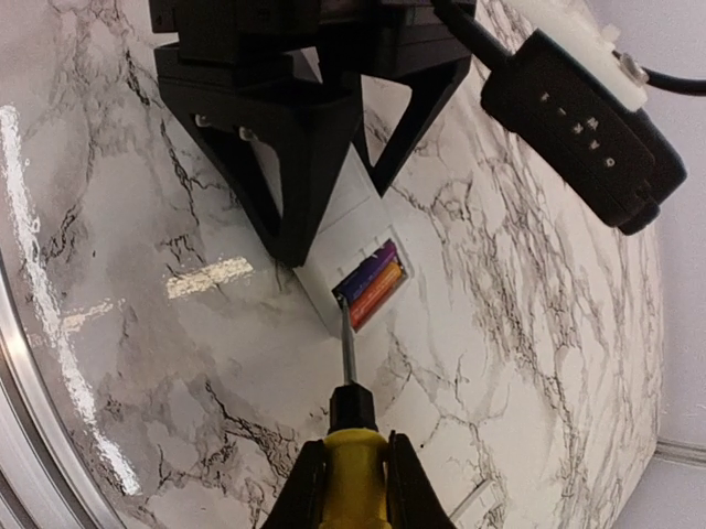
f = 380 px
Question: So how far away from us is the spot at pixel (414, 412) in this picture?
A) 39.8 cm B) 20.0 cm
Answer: B) 20.0 cm

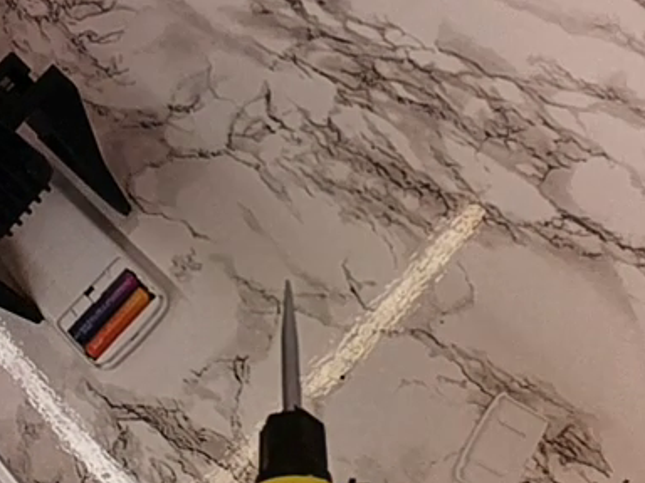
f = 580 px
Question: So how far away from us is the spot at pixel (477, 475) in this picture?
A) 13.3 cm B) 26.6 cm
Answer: B) 26.6 cm

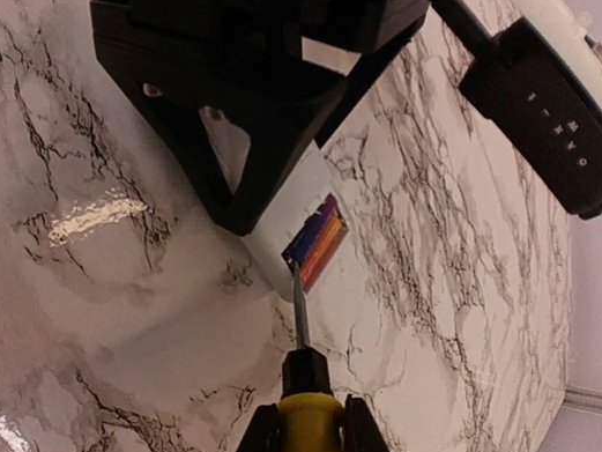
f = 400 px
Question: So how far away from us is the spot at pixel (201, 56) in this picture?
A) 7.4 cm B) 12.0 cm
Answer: A) 7.4 cm

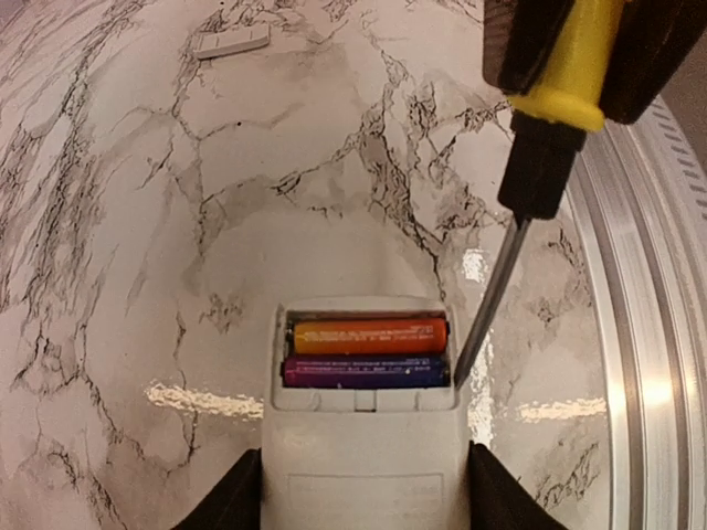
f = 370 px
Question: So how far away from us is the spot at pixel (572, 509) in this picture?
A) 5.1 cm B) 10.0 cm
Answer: B) 10.0 cm

